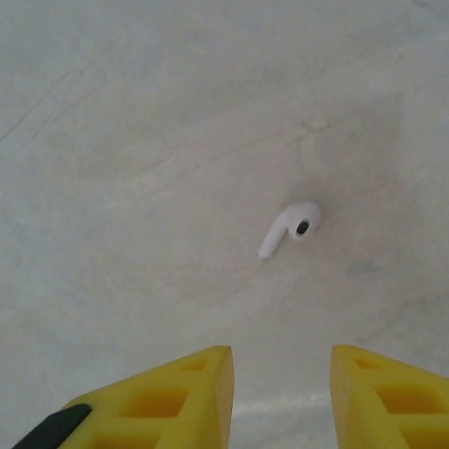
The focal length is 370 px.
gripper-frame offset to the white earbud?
0.2 in right, 0.2 in up and 2.6 in forward.
